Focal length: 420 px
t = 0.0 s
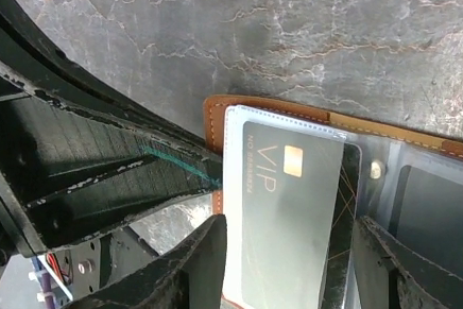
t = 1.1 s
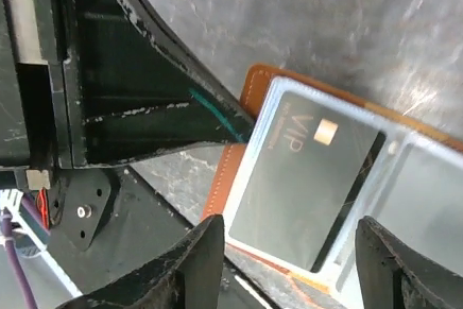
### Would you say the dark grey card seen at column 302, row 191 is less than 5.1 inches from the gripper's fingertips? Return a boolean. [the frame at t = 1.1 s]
True

